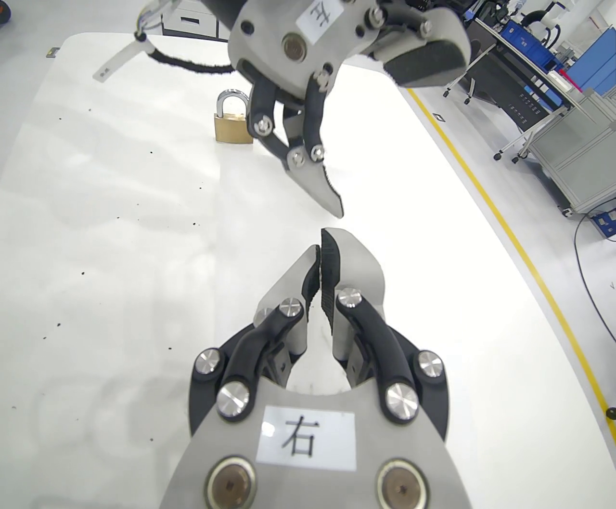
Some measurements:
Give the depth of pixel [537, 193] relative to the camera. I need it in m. 2.196 meters.
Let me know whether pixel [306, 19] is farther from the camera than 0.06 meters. Yep.
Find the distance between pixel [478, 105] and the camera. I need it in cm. It's 293.7 centimeters away.
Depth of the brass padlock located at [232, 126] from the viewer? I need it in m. 0.264 meters from the camera.
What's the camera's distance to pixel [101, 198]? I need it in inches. 8.1 inches or so.
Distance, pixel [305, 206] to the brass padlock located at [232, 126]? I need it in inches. About 5.1 inches, straight-line.
